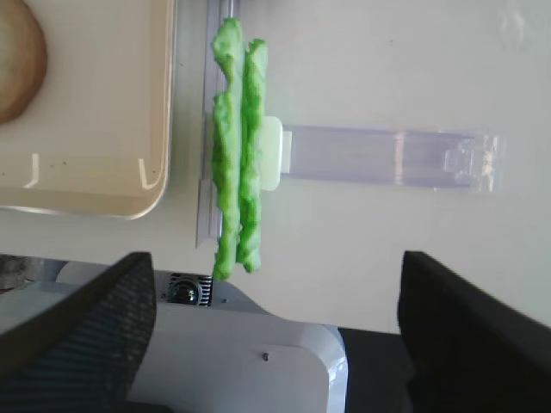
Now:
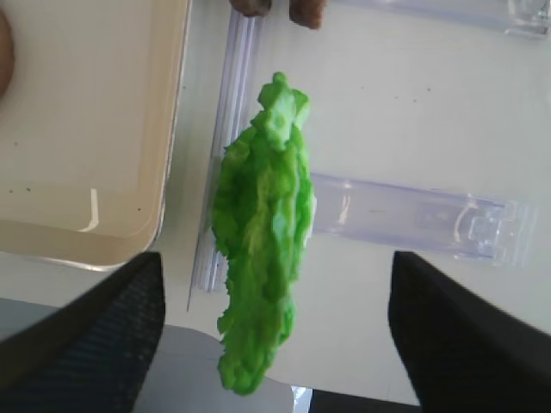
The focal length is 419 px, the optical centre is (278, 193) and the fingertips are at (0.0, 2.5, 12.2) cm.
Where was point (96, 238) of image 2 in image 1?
[119, 198]
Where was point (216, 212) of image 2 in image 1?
[214, 164]
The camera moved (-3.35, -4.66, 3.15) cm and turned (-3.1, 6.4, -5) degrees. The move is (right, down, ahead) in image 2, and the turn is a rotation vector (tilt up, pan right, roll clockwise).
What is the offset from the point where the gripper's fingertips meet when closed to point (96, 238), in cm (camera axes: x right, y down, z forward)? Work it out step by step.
Match in image 1: (119, 198)
Lens distortion: small
With the camera's turn undone = (119, 198) rotated by (3.1, -6.4, 5) degrees = (64, 158)
Shift in y = 158 − 238 = -80 px
Pixels from centre = 158 − 193 = -35 px
Depth = (focal length × move down − pixels from centre × move ahead) / shift = (419 × (-4.66) − (-35) × 3.15) / (-80) = (-1952.54 − (-110.25)) / (-80) = -1842.29 / (-80) = 23.0 cm
Right of the camera = (x − centre x) × depth / focal length = (96 − 278) × 23.0 / 419 = -10.0 cm
Down from the camera = (y − centre y) × depth / focal length = (238 − 193) × 23.0 / 419 = 2.5 cm
Offset = (right, down, depth) − fingertips = (-10.0, 2.5, 23.0) − (0.0, 2.5, 12.2) = (-10.0, 0.0, 10.8) cm
If I closed now, would that point be between the fingertips? no
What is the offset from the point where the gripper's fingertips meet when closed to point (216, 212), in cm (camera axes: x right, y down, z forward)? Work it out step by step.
Match in image 1: (214, 164)
Lens distortion: small
With the camera's turn undone = (214, 164) rotated by (3.1, -6.4, 5) degrees = (169, 132)
Shift in y = 132 − 212 = -80 px
Pixels from centre = 132 − 193 = -61 px
Depth = (focal length × move down − pixels from centre × move ahead) / shift = (419 × (-4.66) − (-61) × 3.15) / (-80) = (-1952.54 − (-192.15)) / (-80) = -1760.39 / (-80) = 22.0 cm
Right of the camera = (x − centre x) × depth / focal length = (216 − 278) × 22.0 / 419 = -3.3 cm
Down from the camera = (y − centre y) × depth / focal length = (212 − 193) × 22.0 / 419 = 1.0 cm
Offset = (right, down, depth) − fingertips = (-3.3, 1.0, 22.0) − (0.0, 2.5, 12.2) = (-3.3, -1.5, 9.8) cm
If I closed now, would that point be between the fingertips? no
